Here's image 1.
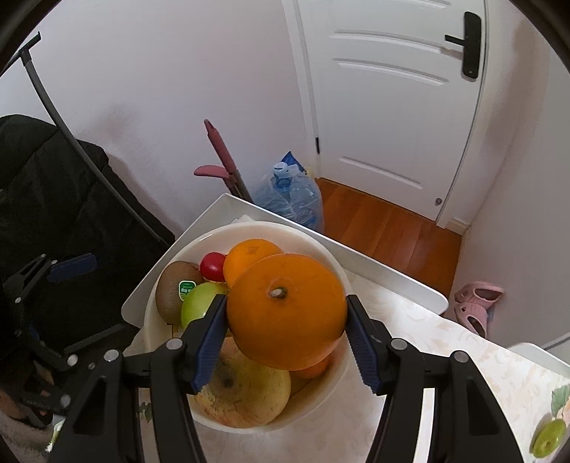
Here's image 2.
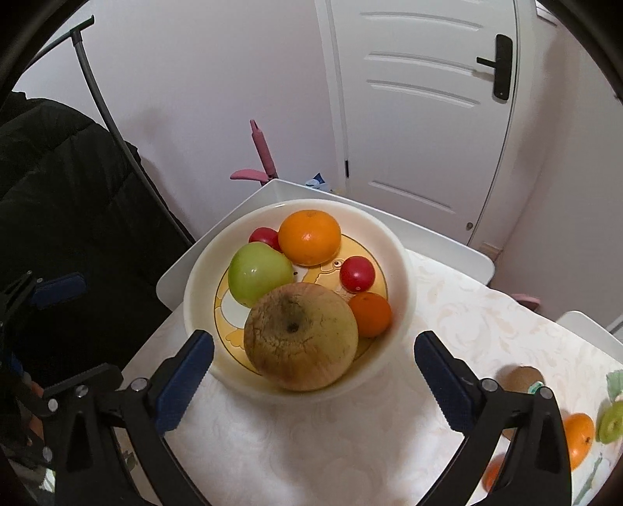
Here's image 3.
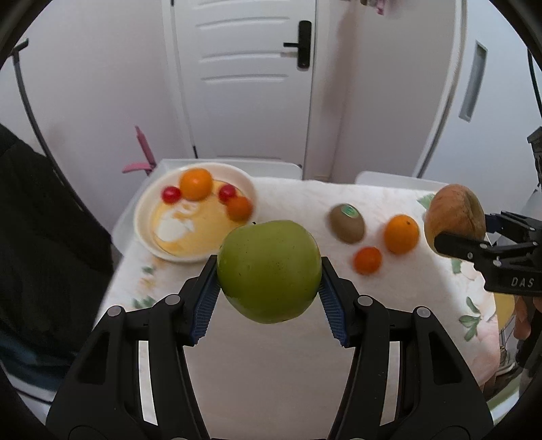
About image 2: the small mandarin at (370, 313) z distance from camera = 161mm
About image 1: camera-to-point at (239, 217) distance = 281mm
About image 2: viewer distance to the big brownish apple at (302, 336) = 125mm
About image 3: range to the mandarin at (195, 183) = 308mm
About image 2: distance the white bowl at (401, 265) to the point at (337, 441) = 147mm
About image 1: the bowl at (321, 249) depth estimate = 200mm
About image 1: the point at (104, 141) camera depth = 415mm
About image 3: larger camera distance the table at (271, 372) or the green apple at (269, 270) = The table
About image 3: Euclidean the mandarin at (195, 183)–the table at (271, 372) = 277mm
